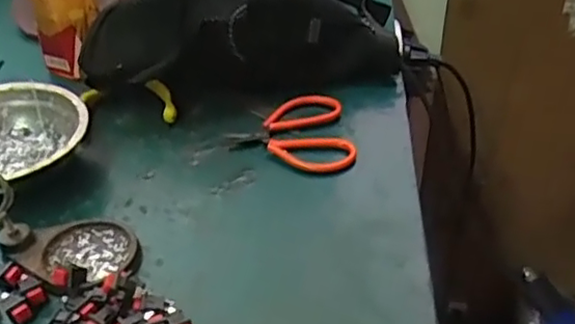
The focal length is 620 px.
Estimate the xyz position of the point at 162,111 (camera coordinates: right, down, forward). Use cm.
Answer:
(-11.0, -4.4, 56.1)

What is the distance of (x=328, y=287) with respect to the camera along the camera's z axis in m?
0.412

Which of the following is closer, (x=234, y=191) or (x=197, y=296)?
(x=197, y=296)

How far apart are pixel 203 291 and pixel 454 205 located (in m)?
0.648

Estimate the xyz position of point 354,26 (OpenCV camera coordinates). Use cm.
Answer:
(6.1, -12.2, 56.5)

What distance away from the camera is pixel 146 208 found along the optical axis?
0.475 m

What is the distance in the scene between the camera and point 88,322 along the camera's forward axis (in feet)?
1.248

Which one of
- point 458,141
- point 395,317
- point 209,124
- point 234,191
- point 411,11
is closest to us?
point 395,317

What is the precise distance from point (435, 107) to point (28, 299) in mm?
581

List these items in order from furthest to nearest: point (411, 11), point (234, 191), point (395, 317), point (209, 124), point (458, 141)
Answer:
1. point (458, 141)
2. point (411, 11)
3. point (209, 124)
4. point (234, 191)
5. point (395, 317)

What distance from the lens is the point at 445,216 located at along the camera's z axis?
0.982m

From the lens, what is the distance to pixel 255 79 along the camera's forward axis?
59.9 centimetres

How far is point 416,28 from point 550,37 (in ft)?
0.554

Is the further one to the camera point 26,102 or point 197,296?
point 26,102

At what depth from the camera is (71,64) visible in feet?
1.969

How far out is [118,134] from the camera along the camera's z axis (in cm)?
54.8

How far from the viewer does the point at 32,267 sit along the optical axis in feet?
1.386

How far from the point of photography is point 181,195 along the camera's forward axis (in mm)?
487

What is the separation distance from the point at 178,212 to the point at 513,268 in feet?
2.376

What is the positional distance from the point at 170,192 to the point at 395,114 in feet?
0.703

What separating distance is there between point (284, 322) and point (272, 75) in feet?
0.927

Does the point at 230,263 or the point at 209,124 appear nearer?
the point at 230,263

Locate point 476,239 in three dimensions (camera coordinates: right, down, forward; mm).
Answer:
(315, 128, 999)
